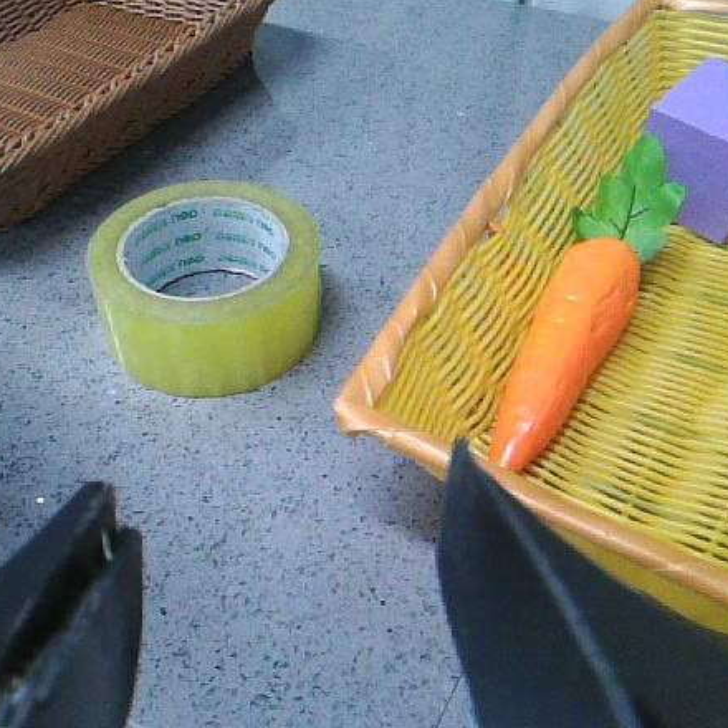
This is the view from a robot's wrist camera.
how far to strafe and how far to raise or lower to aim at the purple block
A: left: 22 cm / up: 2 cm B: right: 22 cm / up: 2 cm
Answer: B
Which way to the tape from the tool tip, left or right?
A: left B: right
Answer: A
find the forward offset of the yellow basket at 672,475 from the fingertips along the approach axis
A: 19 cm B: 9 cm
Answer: A
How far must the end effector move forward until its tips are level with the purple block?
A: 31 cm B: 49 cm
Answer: A
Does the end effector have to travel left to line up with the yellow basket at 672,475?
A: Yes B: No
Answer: B
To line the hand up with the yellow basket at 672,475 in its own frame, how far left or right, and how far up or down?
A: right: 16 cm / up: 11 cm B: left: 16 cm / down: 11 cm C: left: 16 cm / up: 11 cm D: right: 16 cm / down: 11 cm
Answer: D
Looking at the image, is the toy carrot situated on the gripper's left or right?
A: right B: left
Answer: A
